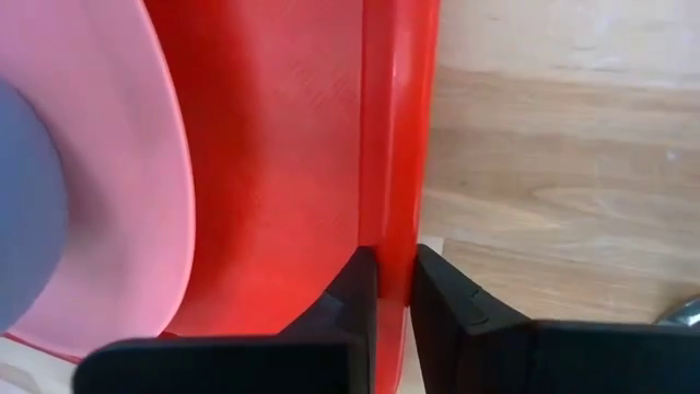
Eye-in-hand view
- the spot at pixel x=301, y=136 distance from the spot at pixel x=603, y=371 (mm): 101
- the spot at pixel x=544, y=126 z distance from camera (mm): 99
- depth gap the spot at pixel x=341, y=196 vs the spot at pixel x=646, y=21 (mm): 37
- estimated depth of the spot at pixel x=301, y=136 (mm): 119
- greater camera distance (the spot at pixel x=266, y=367, the spot at pixel x=630, y=177): spot at pixel x=630, y=177
- depth at the spot at pixel x=603, y=371 (mm): 36
- point-to-point distance the spot at pixel x=646, y=21–the spot at pixel x=341, y=196 (mm): 93
- point-to-point distance the spot at pixel x=266, y=367–the spot at pixel x=544, y=126 (mm): 96
